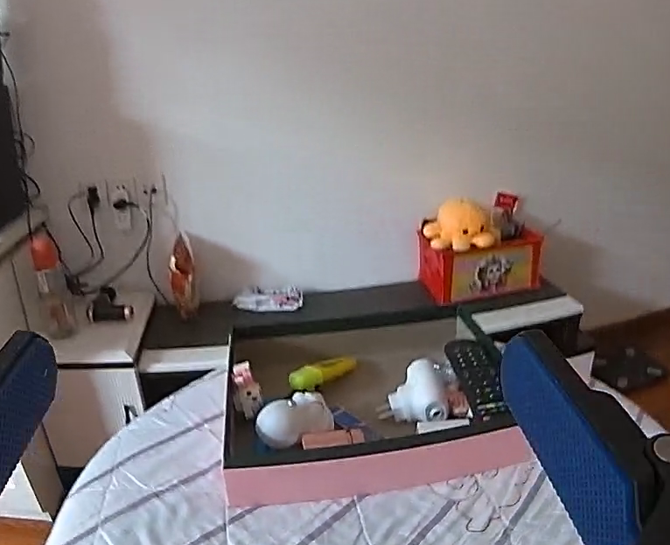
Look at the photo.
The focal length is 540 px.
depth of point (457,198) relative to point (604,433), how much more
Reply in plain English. Close to 1.52 metres.
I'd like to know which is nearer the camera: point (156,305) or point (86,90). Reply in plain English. Point (86,90).
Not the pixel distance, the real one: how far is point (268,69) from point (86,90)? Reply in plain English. Estimated: 0.52 metres.
